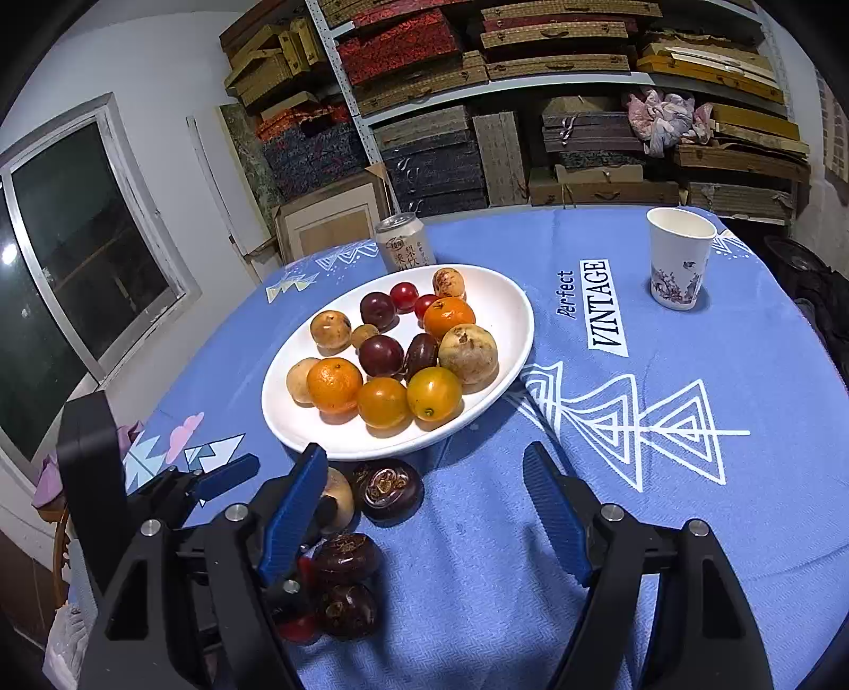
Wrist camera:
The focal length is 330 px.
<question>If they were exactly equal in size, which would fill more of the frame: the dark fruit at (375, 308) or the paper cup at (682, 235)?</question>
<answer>the paper cup</answer>
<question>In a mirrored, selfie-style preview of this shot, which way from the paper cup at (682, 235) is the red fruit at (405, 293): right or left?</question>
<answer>right</answer>
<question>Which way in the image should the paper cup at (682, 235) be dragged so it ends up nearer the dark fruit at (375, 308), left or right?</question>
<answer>left</answer>
